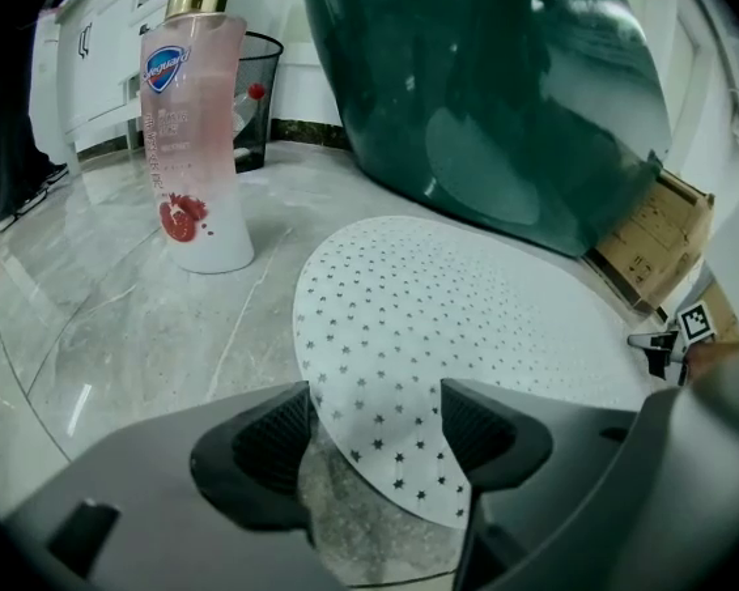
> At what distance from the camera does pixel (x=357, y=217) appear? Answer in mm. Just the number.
277
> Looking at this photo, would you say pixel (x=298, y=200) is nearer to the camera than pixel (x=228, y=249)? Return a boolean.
false
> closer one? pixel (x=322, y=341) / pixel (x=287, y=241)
pixel (x=322, y=341)
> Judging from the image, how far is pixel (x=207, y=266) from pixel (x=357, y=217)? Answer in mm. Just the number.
203
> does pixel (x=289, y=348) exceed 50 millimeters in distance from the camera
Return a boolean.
true
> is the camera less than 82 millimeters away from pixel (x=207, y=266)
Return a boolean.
false
